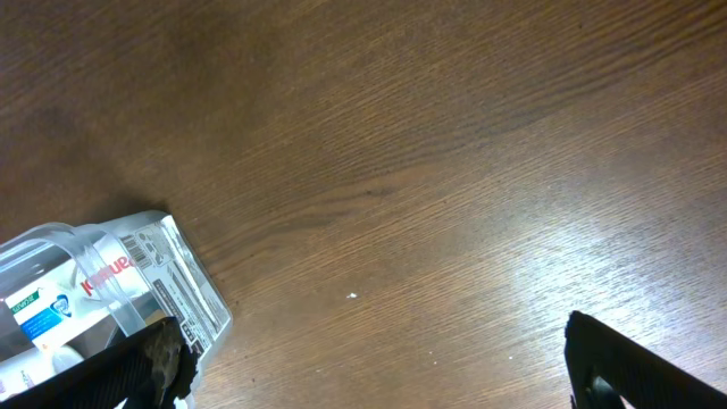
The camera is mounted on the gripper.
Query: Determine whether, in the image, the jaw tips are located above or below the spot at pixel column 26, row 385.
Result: above
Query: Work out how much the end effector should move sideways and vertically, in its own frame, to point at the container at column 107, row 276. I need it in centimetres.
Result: 13.2 cm left, 4.3 cm down
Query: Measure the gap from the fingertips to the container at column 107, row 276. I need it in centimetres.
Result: 16.3 cm
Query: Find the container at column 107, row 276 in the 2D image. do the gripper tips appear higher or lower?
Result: lower
